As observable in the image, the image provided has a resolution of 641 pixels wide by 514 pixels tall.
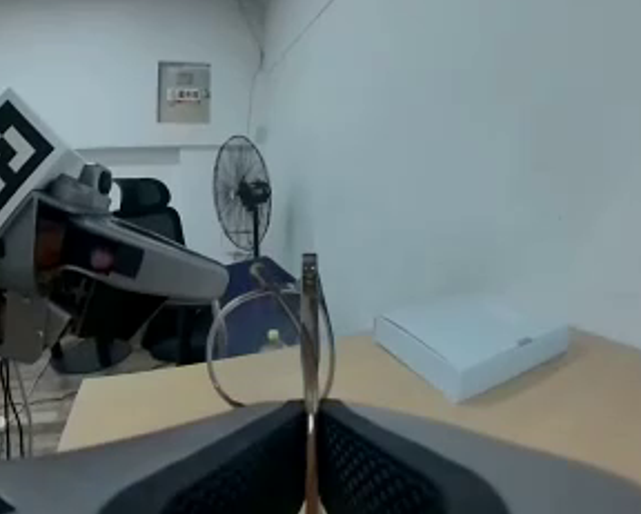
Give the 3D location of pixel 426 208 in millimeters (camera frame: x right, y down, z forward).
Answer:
(374, -171, 1145)

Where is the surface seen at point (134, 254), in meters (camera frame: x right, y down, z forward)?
(-0.104, 0.000, 0.174)

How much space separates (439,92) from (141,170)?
2.570 meters

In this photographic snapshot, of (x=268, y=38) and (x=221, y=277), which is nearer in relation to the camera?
(x=221, y=277)

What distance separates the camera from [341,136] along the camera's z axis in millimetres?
1642

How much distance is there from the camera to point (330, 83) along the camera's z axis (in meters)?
1.687

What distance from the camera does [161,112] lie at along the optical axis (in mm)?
2572

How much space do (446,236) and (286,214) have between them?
5.249 ft

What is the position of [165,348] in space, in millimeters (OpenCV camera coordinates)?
(-650, 391, 1326)

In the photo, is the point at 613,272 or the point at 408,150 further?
the point at 408,150

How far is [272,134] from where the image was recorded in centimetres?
265.1

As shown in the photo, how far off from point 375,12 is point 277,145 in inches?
56.89

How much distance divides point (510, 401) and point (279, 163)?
2.368 m

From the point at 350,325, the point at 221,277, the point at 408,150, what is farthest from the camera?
the point at 350,325

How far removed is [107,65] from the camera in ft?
7.579

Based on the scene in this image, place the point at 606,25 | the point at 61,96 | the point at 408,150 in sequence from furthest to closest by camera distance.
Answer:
the point at 61,96 > the point at 408,150 > the point at 606,25

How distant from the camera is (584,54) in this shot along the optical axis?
0.568 meters

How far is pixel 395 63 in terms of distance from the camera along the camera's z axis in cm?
119.2

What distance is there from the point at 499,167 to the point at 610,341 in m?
0.524

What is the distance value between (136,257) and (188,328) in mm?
1182

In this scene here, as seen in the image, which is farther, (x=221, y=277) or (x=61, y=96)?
(x=61, y=96)

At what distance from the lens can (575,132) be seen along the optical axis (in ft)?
2.082

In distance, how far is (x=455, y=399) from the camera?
469 millimetres
